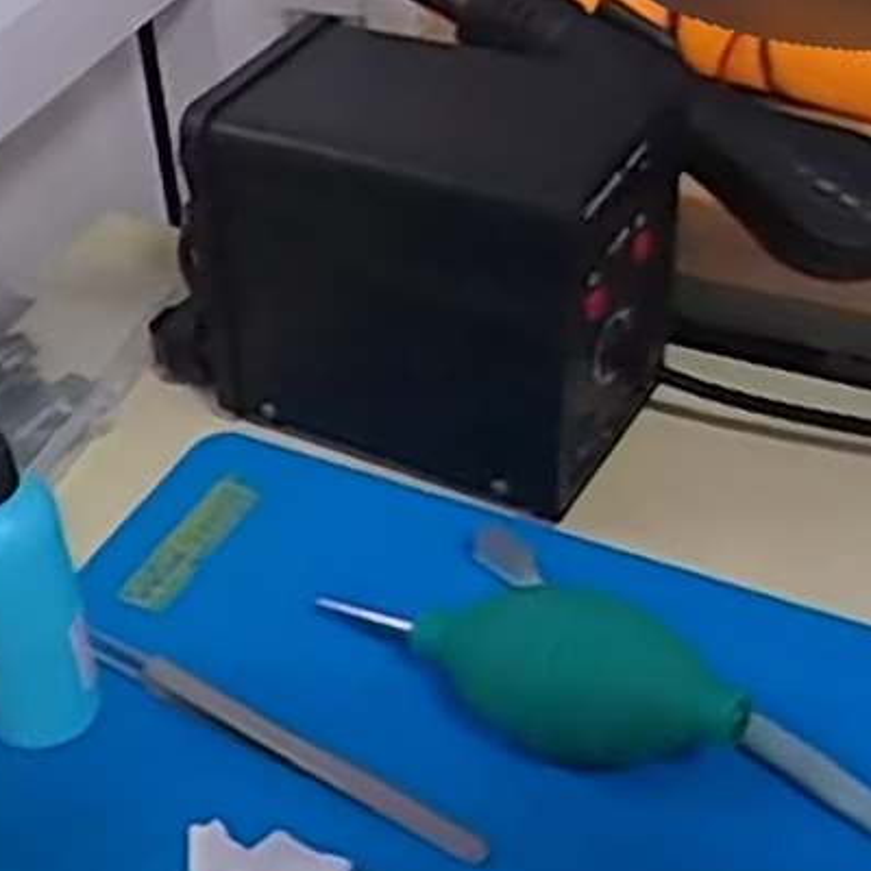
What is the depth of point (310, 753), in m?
0.479
